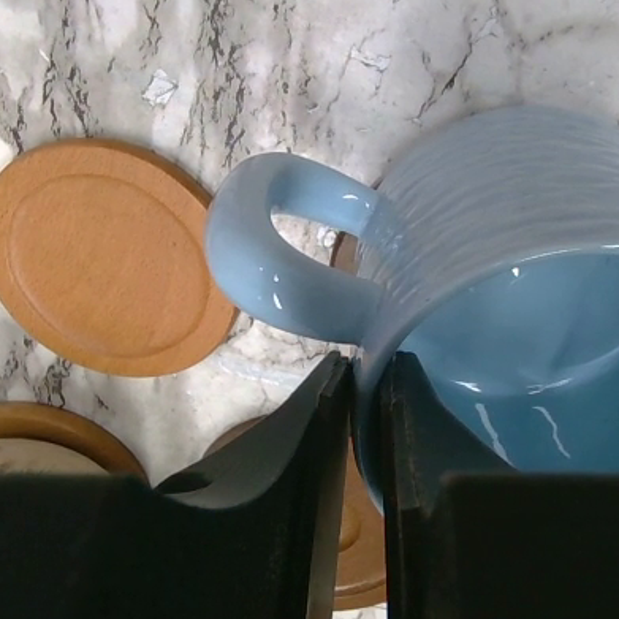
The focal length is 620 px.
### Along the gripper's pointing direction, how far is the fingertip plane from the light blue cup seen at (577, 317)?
30 millimeters.

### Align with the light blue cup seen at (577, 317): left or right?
Right, I think.

